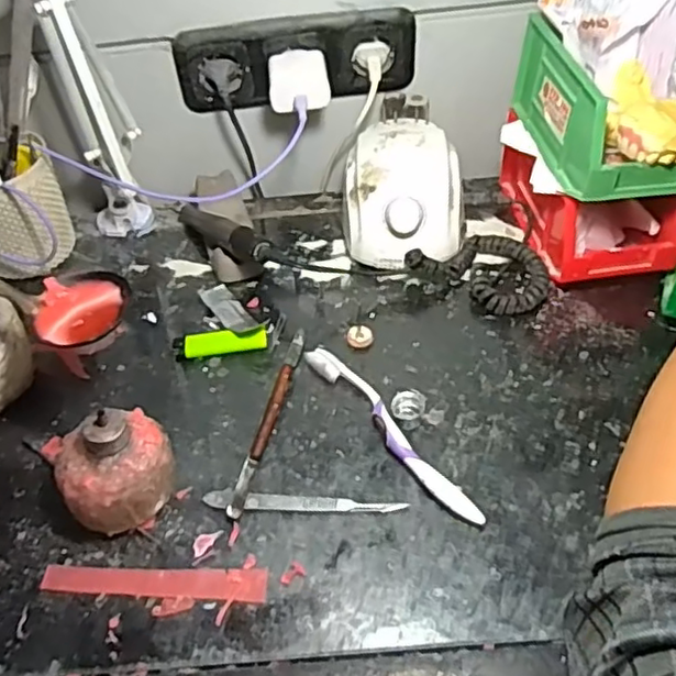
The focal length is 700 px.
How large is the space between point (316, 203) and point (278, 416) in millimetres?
268

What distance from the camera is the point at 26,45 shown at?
1.784ft

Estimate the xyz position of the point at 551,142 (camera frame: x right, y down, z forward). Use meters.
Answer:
(0.176, -0.162, 0.580)

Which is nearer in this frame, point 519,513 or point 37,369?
point 519,513

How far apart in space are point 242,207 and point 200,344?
7.32 inches

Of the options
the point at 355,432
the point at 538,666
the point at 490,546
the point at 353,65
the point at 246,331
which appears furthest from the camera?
the point at 353,65

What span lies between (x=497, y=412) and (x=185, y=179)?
0.373m

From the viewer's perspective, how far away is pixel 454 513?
0.475 meters

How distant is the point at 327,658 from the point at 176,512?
0.139 m

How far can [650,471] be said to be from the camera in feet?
1.337

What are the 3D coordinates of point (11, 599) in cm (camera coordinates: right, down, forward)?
(-20.9, 16.7, 45.0)

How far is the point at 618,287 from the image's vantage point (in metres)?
0.613

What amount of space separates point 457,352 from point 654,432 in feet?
0.587

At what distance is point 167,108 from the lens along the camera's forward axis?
2.129ft

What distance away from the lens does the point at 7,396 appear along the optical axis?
539mm

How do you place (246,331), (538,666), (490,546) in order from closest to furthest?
(538,666) → (490,546) → (246,331)

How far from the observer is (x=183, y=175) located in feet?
2.230

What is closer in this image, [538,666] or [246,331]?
[538,666]

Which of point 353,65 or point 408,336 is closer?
point 408,336

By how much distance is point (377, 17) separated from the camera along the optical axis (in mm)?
621

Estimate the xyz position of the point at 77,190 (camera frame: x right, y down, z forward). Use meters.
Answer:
(-0.274, -0.155, 0.723)

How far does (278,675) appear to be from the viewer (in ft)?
1.376

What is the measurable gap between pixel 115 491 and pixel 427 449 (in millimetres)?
216
